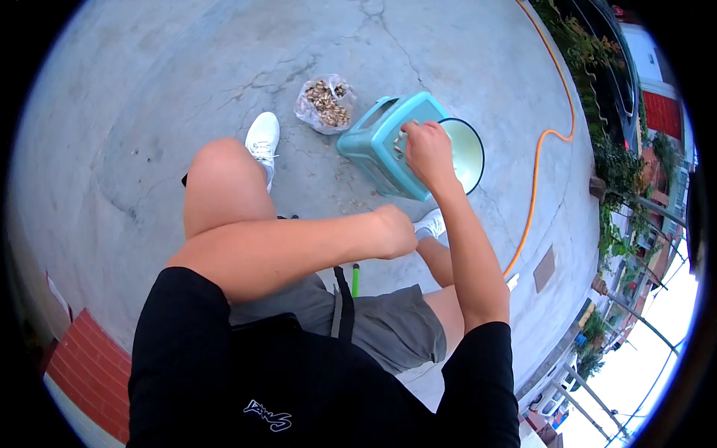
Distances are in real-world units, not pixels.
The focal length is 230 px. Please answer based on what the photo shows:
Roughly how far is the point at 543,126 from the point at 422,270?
133.9 cm

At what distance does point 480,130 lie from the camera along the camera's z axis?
91.5 cm

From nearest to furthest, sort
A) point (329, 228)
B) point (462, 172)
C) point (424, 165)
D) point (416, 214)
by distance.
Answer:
point (329, 228) → point (424, 165) → point (462, 172) → point (416, 214)

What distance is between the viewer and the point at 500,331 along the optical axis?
10.86 inches

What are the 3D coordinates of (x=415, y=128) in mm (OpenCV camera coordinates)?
(99, -158, 348)

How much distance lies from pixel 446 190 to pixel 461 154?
0.816ft

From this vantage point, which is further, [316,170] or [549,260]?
[549,260]

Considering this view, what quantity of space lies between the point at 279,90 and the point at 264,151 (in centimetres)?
23.2

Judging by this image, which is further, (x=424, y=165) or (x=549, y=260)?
(x=549, y=260)

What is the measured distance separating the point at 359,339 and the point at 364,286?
56.1cm

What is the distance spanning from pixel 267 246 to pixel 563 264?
2.574 metres

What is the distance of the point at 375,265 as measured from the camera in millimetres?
979

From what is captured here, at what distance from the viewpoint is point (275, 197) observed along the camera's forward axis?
74.7 centimetres

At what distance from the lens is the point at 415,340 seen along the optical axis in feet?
1.432

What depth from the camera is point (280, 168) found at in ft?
2.395

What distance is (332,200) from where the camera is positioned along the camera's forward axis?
2.675ft

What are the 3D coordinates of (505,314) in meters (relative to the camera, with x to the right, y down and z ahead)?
(0.239, 0.144, 0.289)

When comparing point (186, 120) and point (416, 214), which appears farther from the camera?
point (416, 214)

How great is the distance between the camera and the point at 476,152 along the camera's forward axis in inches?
19.95

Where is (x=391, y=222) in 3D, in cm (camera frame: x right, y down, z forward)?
(4.7, -0.2, 29.4)

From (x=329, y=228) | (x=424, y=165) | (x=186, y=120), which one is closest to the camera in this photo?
(x=329, y=228)

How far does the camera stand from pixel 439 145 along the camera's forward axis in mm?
351

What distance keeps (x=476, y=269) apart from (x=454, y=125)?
374 millimetres
